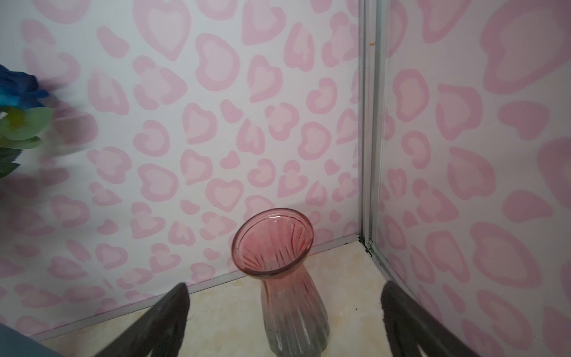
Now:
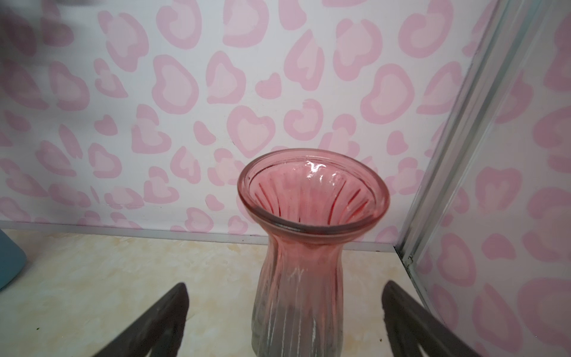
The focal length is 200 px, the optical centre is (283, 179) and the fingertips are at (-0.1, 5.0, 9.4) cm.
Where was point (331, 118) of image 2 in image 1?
[280, 166]
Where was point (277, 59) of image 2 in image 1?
[231, 142]
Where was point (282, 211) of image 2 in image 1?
[262, 264]
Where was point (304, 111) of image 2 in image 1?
[260, 168]
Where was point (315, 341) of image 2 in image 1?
[306, 328]
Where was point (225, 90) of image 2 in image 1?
[198, 173]
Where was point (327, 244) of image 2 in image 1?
[289, 273]
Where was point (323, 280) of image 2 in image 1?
[296, 289]
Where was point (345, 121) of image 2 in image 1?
[291, 165]
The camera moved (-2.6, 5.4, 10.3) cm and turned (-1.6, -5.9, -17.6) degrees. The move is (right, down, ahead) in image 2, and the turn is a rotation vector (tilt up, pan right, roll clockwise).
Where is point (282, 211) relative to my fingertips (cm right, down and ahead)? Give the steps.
Same point in image 1: (262, 264)
Lens distortion: small, but non-square pixels can throw off triangulation
Depth by eye ≈ 16.9 cm
Right of the camera ≈ -0.2 cm
Down from the camera ≈ 2.6 cm
Offset = (right, down, depth) − fingertips = (-0.2, 2.6, 16.9) − (-0.1, 5.0, 9.4) = (-0.1, -2.4, 7.5) cm
Between the fingers? no
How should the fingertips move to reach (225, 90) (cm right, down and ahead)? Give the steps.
Same point in image 1: (198, 173)
Lens distortion: small, but non-square pixels can throw off triangulation
Depth by eye ≈ 28.4 cm
Right of the camera ≈ -8.3 cm
Down from the camera ≈ -11.8 cm
Offset = (right, down, depth) − fingertips = (-8.3, -11.8, 28.4) − (-0.1, 5.0, 9.4) = (-8.2, -16.8, 19.0) cm
Between the fingers? no
